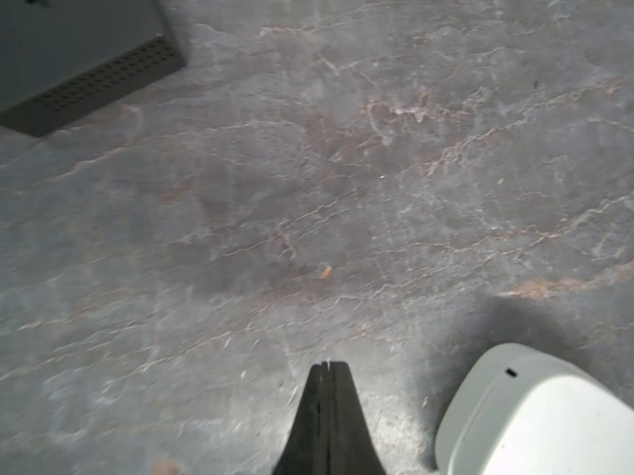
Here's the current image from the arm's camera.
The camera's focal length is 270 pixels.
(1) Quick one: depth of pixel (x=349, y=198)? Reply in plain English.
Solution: Around 6.3in.
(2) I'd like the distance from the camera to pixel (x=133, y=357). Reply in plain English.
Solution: Its depth is about 6.3in.
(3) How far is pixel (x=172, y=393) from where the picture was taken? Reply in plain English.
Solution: Roughly 6.2in.
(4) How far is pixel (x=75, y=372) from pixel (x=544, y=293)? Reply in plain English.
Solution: Roughly 11.0in.
